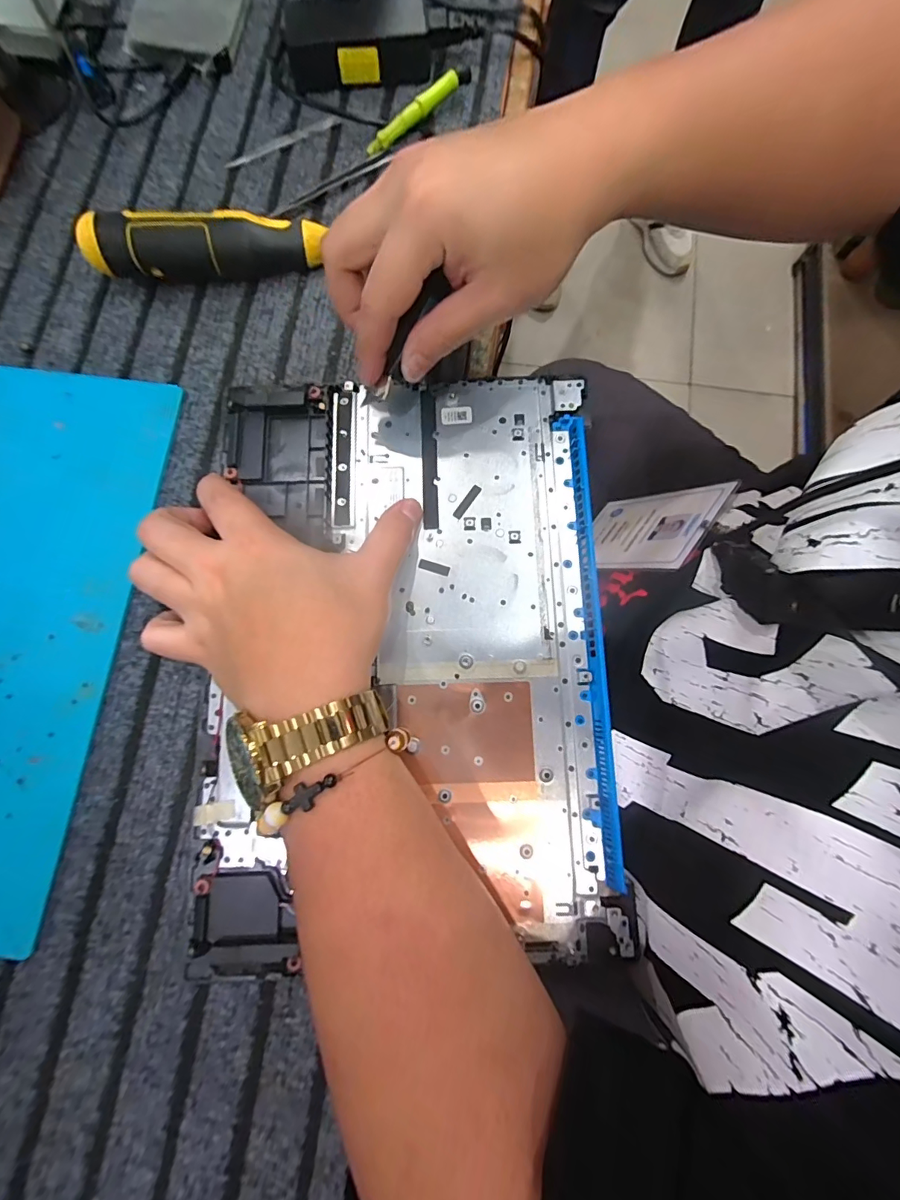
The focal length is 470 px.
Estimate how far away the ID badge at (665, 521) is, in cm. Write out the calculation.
Opposite edges: (593, 523), (733, 499)
Actual span ≈ 12.1 cm
Apparent span = √((733 - 593)² + (523 - 499)²) = 142 px
Distance = focal length · actual span / apparent span = 470 · 12.1 / 142 = 40.0 cm
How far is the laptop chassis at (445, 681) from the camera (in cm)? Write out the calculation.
Opposite edges: (291, 389), (291, 976)
Actual span ≈ 35.4 cm
Apparent span = 976 - 389 = 587 px
Distance = focal length · actual span / apparent span = 470 · 35.4 / 587 = 28.3 cm
